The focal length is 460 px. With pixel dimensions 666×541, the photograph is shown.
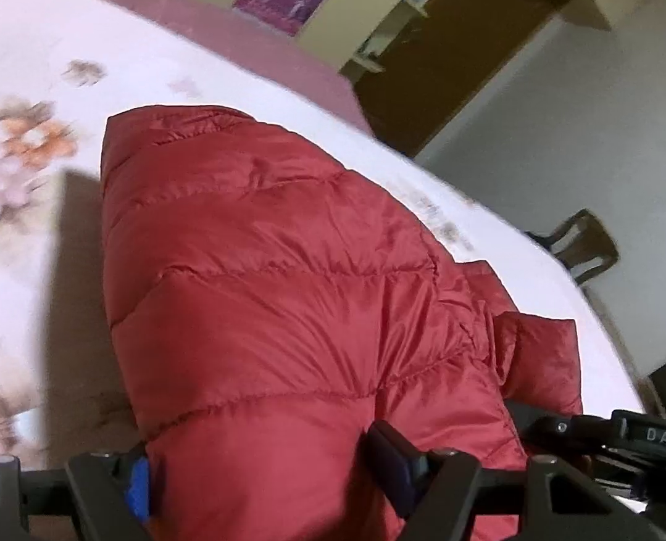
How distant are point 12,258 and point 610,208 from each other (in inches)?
117.87

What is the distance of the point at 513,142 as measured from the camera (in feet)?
10.97

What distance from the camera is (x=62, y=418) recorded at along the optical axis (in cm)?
16.7

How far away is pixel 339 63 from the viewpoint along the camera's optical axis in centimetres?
260.7

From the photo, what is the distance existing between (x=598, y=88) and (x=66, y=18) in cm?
338.1

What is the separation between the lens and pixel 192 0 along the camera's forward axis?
5.342ft

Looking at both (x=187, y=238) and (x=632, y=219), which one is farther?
(x=632, y=219)

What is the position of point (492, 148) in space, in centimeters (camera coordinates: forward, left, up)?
(351.4, -127.9, 99.1)

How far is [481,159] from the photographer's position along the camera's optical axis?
358.7 centimetres

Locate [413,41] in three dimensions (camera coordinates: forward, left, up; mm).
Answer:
(3037, -607, 1643)

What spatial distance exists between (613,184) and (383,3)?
173.2 centimetres

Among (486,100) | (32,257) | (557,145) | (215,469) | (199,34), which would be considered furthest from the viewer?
(486,100)

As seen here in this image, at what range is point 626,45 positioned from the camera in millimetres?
2586

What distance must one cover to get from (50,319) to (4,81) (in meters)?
0.23

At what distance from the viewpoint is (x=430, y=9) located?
2.86 m

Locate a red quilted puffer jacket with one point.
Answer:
(262,300)

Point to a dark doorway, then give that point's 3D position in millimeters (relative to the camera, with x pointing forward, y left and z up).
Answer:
[460, 53], at (3140, -971, 1628)

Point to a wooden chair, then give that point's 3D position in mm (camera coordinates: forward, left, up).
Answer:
(586, 244), at (2511, -1522, 192)

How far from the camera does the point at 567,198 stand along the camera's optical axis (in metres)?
2.80

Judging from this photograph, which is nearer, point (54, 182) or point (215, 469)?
point (215, 469)
